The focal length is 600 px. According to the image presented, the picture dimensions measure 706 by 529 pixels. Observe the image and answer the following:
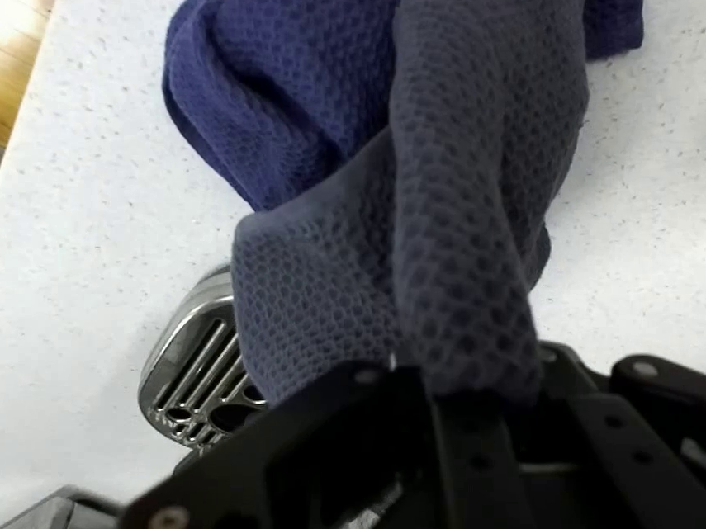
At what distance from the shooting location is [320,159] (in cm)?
22.9

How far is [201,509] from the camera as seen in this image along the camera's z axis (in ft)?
0.281

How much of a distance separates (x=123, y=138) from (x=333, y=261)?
209 millimetres

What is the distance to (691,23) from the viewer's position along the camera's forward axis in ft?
0.896

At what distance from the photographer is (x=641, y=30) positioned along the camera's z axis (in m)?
0.265

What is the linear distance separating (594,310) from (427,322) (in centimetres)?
31.8

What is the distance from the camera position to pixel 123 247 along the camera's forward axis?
0.378m

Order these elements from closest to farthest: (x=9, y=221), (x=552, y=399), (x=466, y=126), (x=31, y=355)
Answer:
(x=552, y=399) → (x=466, y=126) → (x=9, y=221) → (x=31, y=355)

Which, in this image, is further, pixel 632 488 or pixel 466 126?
pixel 466 126

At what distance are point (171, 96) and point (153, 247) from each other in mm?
124

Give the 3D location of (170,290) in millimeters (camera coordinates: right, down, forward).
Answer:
(-122, 18, 403)

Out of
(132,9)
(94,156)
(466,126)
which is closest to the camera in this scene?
(466,126)

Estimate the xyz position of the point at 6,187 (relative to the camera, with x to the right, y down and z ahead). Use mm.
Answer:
(-201, -44, 350)

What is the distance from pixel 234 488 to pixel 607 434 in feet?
0.189

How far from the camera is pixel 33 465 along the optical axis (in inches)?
22.57

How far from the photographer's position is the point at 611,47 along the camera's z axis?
10.69 inches

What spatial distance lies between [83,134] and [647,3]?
28.4 centimetres

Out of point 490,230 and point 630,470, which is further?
point 490,230

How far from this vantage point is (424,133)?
138mm

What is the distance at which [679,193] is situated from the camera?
33.6 centimetres

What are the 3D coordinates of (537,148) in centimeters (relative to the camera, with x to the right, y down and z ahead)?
(5.1, -3.2, 16.5)

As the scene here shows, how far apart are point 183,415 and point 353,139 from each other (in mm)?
285

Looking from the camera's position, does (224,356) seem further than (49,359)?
No
